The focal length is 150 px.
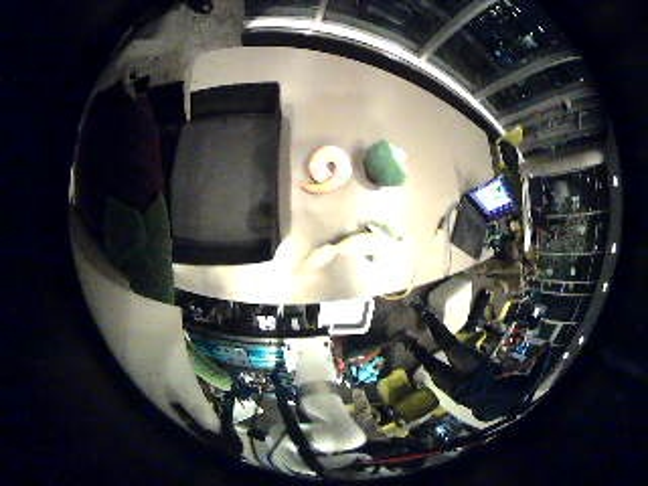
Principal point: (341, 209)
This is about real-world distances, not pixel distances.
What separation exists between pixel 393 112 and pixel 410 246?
0.527 m

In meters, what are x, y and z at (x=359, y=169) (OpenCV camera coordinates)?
(0.049, -0.108, 0.482)

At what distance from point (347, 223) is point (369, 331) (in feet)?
4.334

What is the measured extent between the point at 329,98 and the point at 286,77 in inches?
6.94

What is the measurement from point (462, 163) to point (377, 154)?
1.964 feet

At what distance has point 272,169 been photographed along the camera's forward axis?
39.1 centimetres

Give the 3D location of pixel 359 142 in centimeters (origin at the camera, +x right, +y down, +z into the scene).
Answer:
(5.0, -20.0, 48.9)

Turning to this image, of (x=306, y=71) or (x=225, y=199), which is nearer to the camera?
(x=225, y=199)

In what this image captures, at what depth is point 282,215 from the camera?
404mm

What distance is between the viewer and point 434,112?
628 mm

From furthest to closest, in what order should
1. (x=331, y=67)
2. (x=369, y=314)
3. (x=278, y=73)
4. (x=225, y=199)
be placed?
(x=369, y=314)
(x=331, y=67)
(x=278, y=73)
(x=225, y=199)

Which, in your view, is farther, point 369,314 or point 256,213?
point 369,314

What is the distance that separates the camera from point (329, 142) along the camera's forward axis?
45.7 cm

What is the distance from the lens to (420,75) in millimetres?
1483

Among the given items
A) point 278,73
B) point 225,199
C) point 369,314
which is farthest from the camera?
point 369,314

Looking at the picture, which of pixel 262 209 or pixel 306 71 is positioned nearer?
pixel 262 209

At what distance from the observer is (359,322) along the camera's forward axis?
3.349ft

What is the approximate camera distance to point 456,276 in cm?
148.5

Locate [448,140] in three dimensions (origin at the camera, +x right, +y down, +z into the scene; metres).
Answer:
(0.525, -0.312, 0.642)

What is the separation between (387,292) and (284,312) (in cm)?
56.9

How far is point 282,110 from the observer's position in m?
0.417

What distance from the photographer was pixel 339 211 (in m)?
0.453

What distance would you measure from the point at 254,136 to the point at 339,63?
463mm
